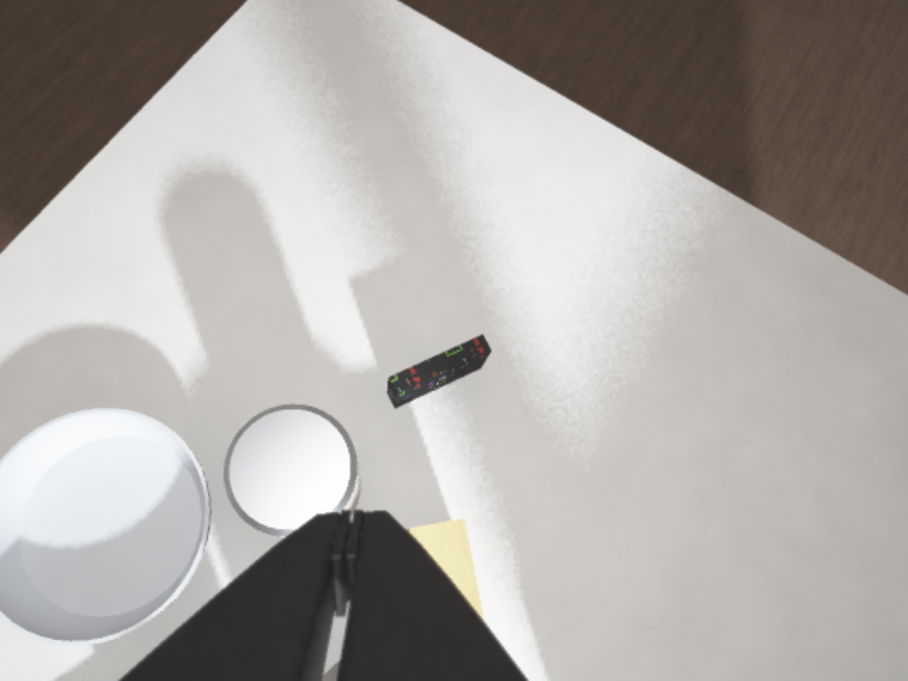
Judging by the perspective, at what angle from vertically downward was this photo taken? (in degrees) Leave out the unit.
20
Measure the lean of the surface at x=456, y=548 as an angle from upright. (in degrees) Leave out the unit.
90
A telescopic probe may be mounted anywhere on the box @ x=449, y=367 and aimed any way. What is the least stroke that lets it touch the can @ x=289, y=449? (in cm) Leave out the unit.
4.7
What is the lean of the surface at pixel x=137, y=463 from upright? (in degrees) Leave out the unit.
90
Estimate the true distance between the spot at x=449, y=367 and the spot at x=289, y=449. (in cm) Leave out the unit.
13.5
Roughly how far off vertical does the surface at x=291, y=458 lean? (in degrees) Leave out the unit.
90
